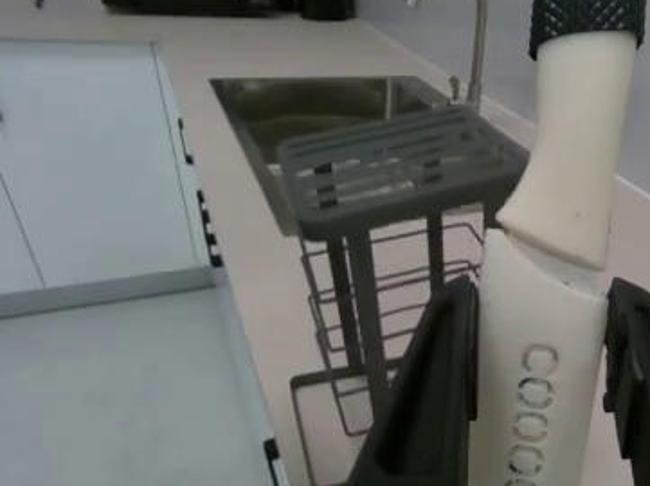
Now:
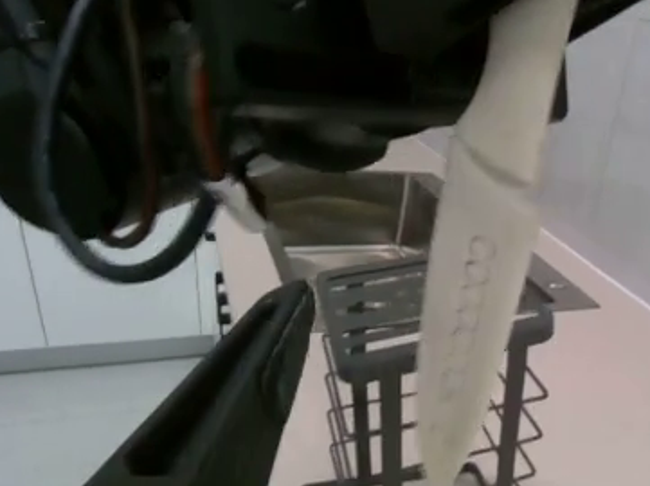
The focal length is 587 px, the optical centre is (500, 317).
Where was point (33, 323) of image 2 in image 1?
[23, 263]
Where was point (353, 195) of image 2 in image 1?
[335, 109]
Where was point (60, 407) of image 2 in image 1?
[63, 345]
